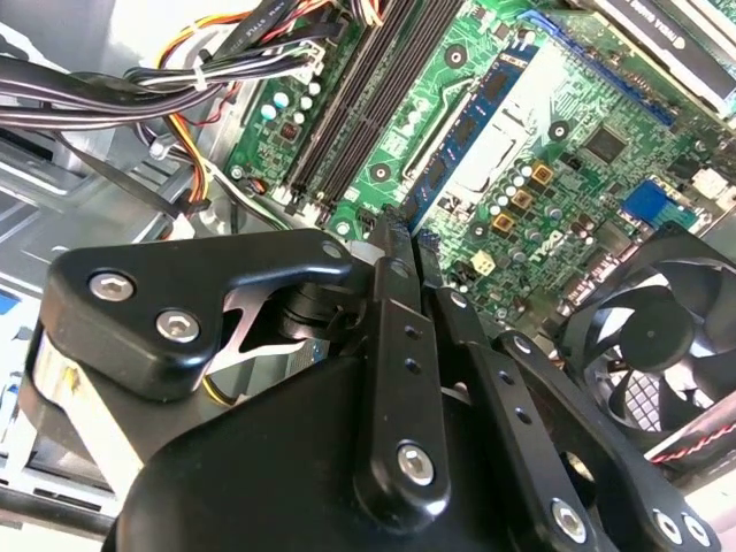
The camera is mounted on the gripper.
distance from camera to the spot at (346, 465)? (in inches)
2.6 in
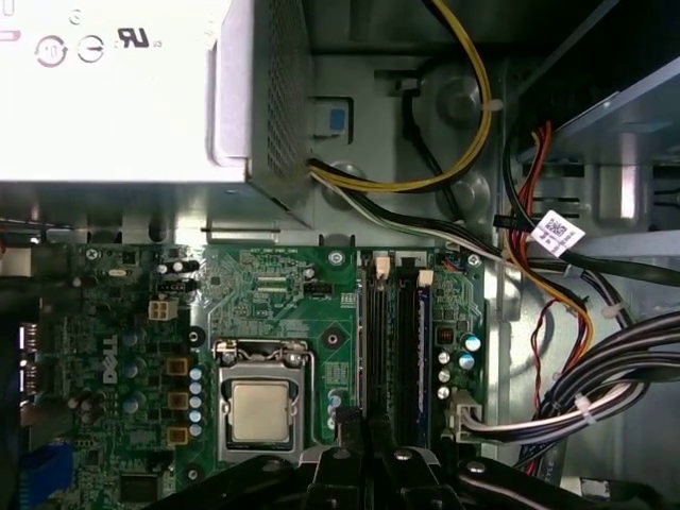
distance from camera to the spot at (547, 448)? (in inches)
6.5 in
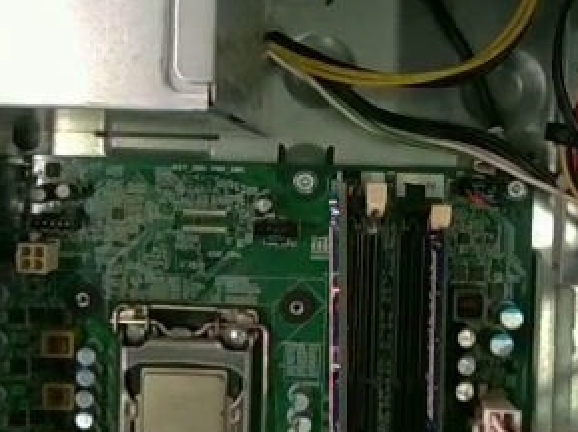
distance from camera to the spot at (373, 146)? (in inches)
10.9 in
